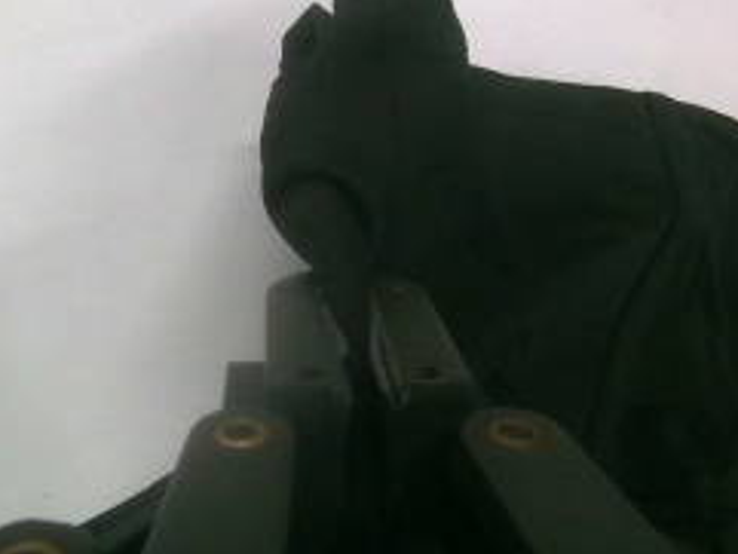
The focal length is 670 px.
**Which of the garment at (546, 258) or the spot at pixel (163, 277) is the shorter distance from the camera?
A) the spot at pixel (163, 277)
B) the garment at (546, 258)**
A

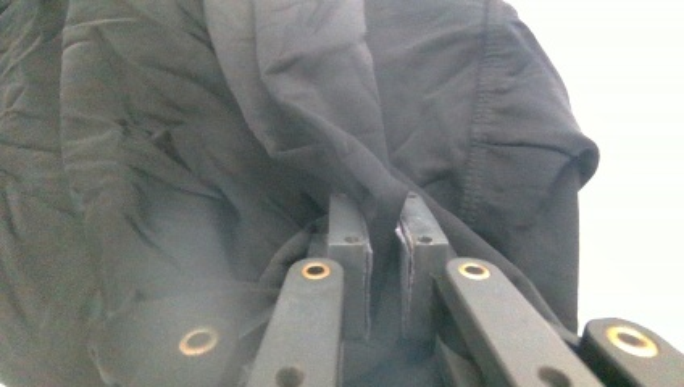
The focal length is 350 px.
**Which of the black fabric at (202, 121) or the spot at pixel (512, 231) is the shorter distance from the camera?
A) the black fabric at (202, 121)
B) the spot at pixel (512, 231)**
B

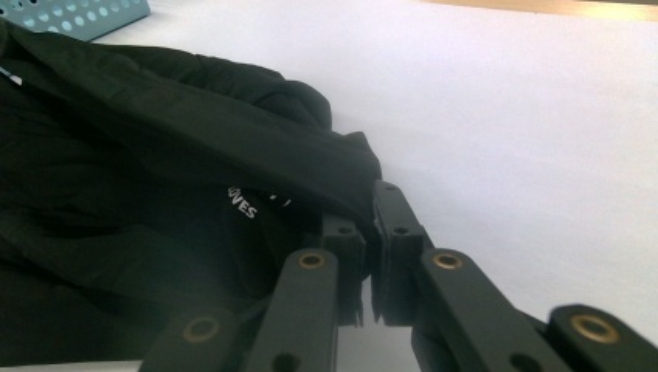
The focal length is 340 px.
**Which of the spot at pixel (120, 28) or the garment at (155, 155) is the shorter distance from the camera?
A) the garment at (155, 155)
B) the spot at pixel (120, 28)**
A

